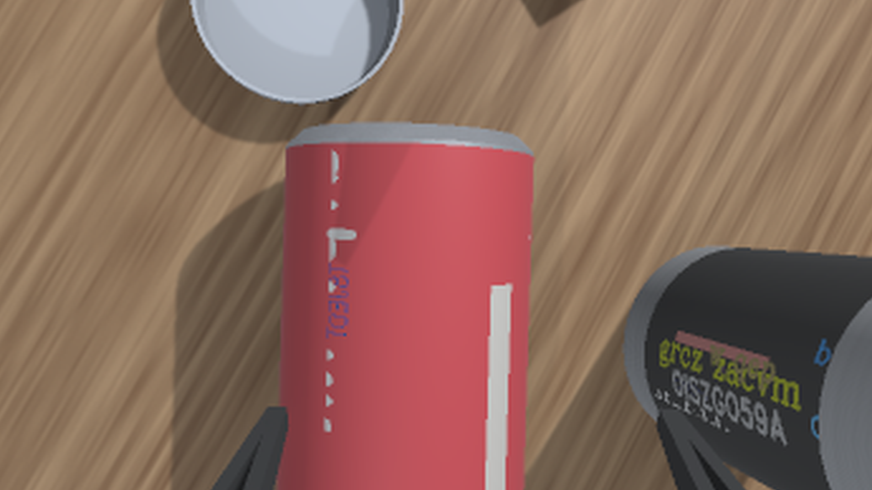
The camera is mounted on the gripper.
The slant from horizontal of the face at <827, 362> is 89°.
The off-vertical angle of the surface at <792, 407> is 0°.
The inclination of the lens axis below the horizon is 78°.
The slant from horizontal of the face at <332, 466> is 39°.
